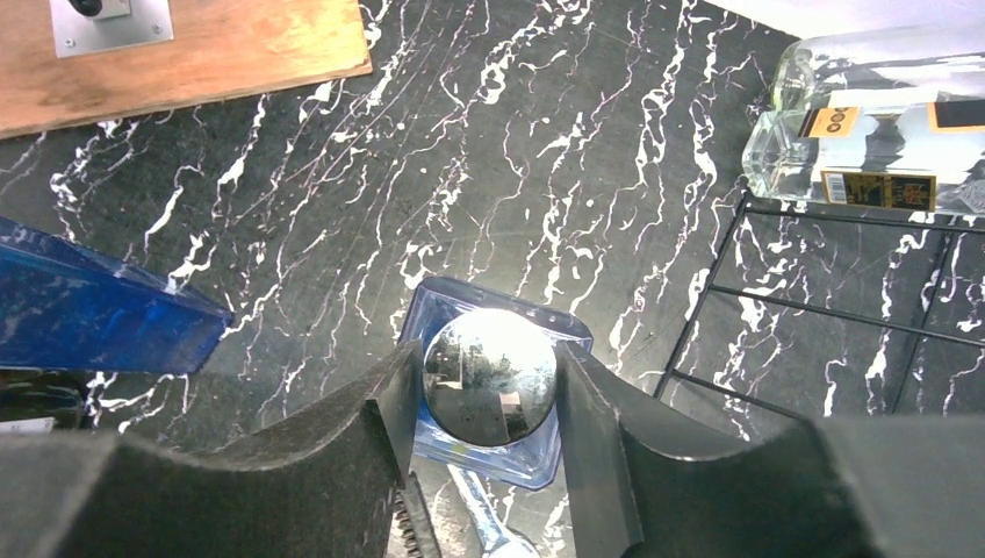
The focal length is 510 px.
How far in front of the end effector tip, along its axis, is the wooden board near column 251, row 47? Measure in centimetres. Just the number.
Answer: 38.4
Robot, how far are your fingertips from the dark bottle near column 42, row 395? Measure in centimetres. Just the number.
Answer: 39.7
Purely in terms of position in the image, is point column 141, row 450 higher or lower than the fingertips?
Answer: lower
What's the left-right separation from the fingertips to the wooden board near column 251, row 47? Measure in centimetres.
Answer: left by 21.0
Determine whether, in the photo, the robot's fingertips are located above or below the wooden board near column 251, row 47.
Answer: below
